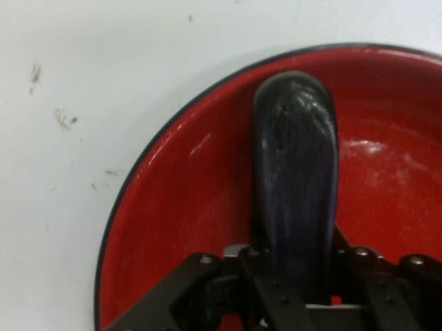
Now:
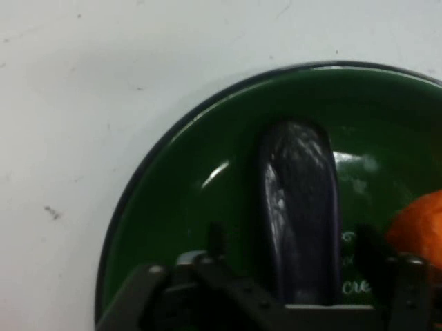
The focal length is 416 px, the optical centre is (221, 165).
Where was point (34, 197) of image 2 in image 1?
out of view
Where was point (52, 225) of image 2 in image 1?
out of view
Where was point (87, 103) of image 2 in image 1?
out of view
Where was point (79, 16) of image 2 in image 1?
out of view
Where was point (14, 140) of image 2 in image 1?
out of view
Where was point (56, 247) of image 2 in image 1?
out of view
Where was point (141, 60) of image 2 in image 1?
out of view
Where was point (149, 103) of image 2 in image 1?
out of view
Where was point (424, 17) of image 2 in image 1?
out of view
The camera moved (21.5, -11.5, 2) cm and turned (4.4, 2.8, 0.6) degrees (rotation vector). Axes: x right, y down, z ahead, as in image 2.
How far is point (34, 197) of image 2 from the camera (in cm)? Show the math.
Match in image 1: out of view, so can't triangulate
Estimated depth ~ 23.9 cm
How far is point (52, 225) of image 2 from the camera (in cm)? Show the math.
Match in image 1: out of view, so can't triangulate
Estimated depth ~ 23.4 cm
